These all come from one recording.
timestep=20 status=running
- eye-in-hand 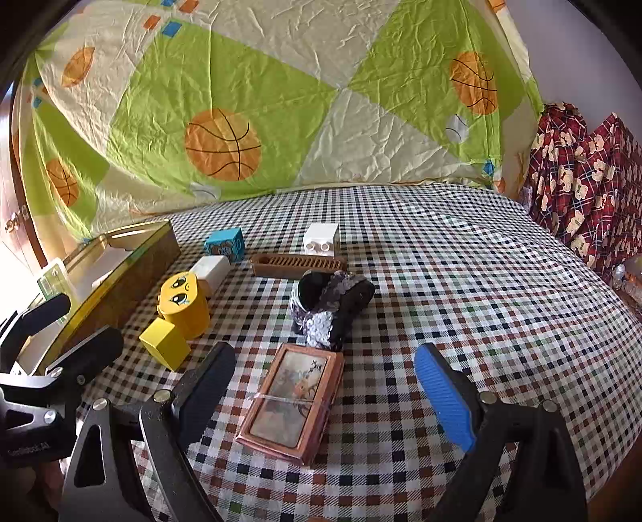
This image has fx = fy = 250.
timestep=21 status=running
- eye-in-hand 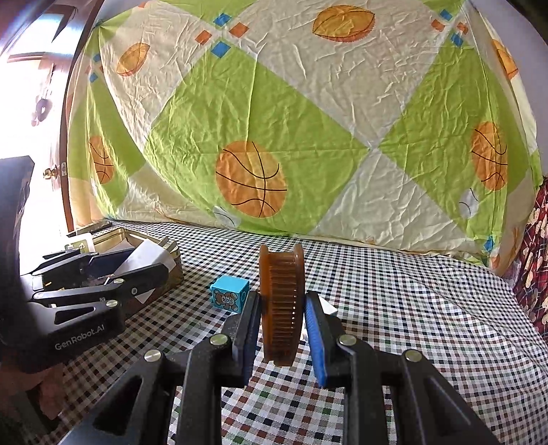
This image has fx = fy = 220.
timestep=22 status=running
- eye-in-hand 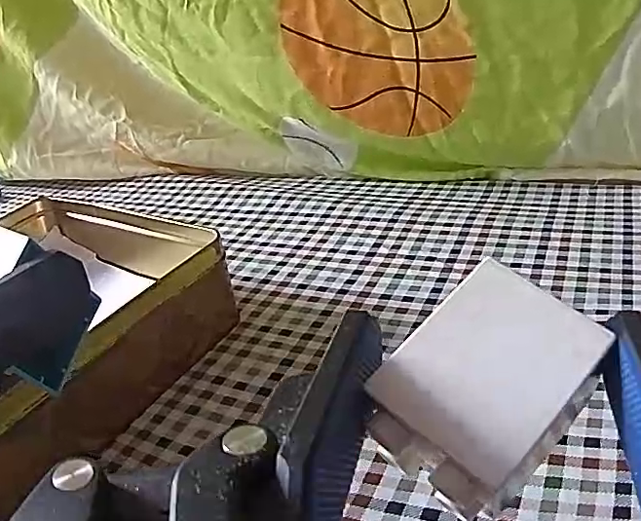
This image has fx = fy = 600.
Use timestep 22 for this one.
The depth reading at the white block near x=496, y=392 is ten centimetres.
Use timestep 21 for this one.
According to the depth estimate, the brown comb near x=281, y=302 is eleven centimetres from the camera.
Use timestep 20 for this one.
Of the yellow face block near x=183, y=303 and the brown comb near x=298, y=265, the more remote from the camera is the brown comb.
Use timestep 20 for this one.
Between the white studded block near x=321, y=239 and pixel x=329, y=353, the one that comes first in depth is pixel x=329, y=353.
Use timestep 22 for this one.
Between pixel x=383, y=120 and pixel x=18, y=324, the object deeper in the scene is pixel x=383, y=120.
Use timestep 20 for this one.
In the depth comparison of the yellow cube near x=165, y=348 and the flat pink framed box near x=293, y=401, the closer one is the flat pink framed box.
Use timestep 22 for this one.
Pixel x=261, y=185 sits fifty-four centimetres from the camera.
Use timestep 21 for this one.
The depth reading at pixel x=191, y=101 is forty-one centimetres.
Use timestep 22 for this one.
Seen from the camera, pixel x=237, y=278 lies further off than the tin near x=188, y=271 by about nine centimetres.
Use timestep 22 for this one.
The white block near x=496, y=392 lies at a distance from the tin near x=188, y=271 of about twenty-two centimetres.
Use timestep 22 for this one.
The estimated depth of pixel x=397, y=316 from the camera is thirty-three centimetres.
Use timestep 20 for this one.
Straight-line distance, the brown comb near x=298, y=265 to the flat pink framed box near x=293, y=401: fourteen centimetres.
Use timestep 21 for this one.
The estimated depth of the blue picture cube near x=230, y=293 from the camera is twenty-four centimetres.
